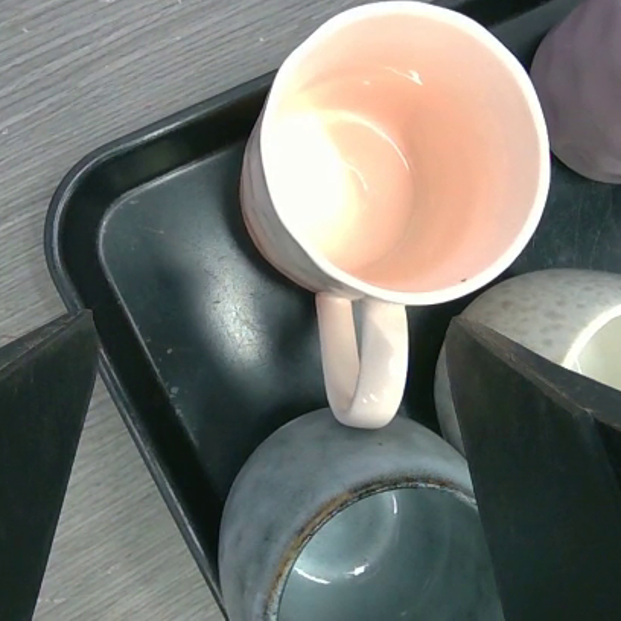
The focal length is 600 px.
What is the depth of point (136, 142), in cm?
22.1
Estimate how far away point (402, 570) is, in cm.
22.7
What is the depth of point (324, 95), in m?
0.226
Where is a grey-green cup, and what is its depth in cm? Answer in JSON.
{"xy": [391, 515], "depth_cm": 23.7}
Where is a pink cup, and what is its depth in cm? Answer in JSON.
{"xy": [394, 175], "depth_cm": 25.2}
